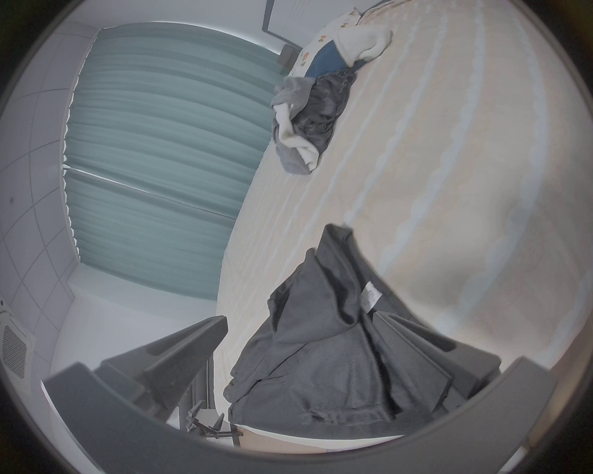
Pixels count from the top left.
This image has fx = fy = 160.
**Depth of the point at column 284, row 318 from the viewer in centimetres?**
24.0 centimeters

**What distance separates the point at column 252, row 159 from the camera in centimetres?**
144.5 centimeters

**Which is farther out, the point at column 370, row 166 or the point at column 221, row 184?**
The point at column 221, row 184

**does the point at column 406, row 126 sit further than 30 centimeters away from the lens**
Nope

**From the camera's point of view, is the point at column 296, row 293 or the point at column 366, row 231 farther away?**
The point at column 296, row 293

